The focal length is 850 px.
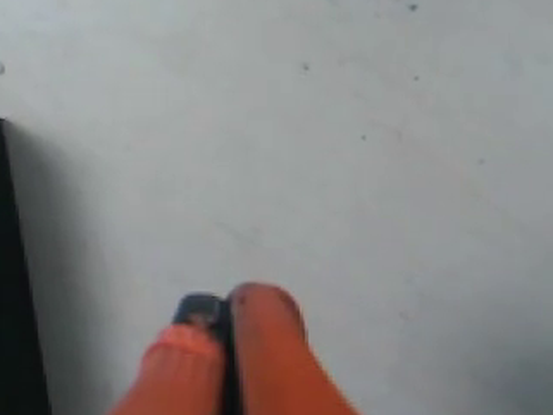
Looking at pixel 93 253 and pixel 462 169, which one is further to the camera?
pixel 93 253

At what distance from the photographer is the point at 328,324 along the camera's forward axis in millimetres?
178

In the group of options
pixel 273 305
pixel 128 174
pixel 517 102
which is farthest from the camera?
pixel 128 174

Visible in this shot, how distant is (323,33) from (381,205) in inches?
1.43

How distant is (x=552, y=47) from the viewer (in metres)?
0.159

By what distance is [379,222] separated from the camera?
172 mm

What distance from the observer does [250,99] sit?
173 millimetres

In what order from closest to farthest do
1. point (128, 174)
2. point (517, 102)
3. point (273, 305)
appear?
1. point (273, 305)
2. point (517, 102)
3. point (128, 174)

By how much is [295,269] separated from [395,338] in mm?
24

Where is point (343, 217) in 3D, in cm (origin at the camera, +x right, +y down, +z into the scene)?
(1.4, 0.2, 17.4)

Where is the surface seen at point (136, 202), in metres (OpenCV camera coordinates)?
(-0.030, -0.001, 0.183)

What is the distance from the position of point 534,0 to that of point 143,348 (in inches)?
4.26

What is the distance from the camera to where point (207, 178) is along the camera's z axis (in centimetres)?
17.8

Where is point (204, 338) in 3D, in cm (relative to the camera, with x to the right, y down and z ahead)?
(-0.8, 1.5, 10.0)

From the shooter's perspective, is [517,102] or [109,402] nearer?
[517,102]

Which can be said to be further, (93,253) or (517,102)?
(93,253)

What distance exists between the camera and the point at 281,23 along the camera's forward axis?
169 millimetres

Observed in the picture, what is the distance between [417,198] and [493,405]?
4.3 centimetres

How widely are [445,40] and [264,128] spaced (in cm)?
4.0

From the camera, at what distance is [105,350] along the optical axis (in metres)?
0.191

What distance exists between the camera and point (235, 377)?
0.098 m

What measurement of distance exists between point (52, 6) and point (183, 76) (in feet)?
0.110

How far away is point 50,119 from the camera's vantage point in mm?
184
